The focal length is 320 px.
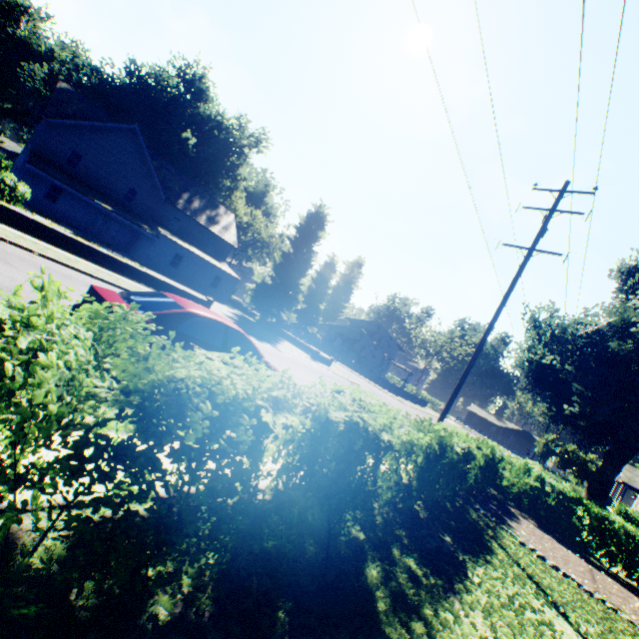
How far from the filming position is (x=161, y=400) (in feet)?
6.30

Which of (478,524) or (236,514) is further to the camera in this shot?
(478,524)

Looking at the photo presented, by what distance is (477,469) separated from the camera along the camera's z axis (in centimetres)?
1127

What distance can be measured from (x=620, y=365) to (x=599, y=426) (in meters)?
4.75

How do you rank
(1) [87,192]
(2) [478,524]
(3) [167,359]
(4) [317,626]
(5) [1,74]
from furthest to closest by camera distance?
(5) [1,74]
(1) [87,192]
(2) [478,524]
(4) [317,626]
(3) [167,359]

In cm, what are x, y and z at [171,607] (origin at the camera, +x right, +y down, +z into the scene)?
(-111, 215, 239)

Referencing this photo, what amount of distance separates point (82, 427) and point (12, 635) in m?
1.35

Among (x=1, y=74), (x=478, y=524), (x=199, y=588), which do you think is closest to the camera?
(x=199, y=588)

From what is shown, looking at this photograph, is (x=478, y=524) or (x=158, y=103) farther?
(x=158, y=103)

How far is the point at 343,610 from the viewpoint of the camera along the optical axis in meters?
3.24

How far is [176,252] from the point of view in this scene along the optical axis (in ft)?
106

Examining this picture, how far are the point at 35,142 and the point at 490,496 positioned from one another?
40.3 meters

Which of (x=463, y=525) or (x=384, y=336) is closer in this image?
(x=463, y=525)

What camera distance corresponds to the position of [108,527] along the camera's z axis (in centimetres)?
271

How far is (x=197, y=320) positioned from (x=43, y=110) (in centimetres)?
4149

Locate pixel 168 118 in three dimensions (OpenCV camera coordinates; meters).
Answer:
(-21.62, -28.75, 45.66)

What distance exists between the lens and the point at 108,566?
205 cm

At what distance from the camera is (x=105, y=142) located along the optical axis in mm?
29438

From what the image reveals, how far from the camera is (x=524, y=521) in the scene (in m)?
11.9

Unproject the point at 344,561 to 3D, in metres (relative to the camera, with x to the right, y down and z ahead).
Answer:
(0.32, 3.03, 4.00)

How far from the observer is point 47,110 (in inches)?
1048

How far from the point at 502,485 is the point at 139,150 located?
3937cm

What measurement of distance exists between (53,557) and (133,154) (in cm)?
3765
